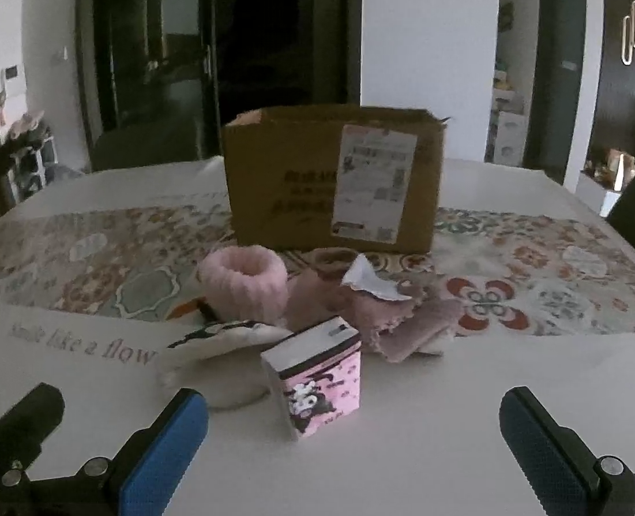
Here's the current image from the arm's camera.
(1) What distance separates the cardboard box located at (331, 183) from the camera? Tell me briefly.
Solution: The cardboard box located at (331, 183) sits 37.2 centimeters from the camera.
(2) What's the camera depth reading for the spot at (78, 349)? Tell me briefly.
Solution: Seen from the camera, the spot at (78, 349) lies at a depth of 28.9 centimeters.
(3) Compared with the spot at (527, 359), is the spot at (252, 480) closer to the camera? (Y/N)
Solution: Y
